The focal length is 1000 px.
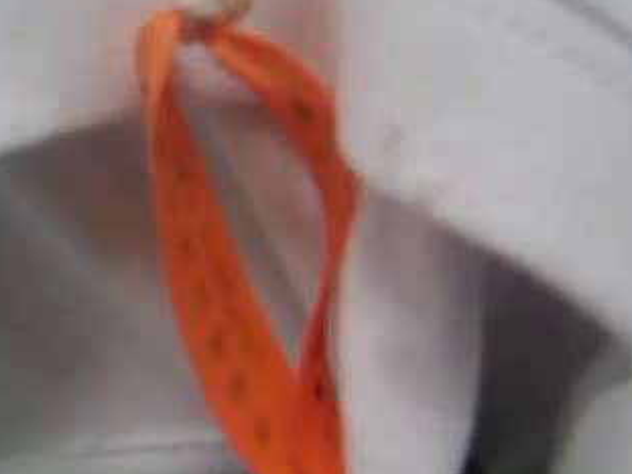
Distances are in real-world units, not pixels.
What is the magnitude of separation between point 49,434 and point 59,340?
0.012 meters

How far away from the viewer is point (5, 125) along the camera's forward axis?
0.100 meters

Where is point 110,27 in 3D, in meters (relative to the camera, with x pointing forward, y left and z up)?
(0.101, 0.020, 0.021)

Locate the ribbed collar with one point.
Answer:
[533,127]

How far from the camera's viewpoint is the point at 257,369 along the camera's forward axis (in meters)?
0.104

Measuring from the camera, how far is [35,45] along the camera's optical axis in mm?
99

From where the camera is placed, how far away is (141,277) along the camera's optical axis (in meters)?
0.112

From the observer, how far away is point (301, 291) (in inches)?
4.27

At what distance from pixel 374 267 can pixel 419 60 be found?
0.020 m

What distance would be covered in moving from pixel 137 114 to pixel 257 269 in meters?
0.020

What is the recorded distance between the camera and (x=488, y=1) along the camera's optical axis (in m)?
0.094

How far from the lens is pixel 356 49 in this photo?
95 mm

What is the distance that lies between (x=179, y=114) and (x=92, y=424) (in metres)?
0.041

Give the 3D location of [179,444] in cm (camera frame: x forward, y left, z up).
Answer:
(12.0, 1.6, -2.5)

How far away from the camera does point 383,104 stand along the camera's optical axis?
0.310 ft

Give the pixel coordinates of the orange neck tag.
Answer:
[248, 322]
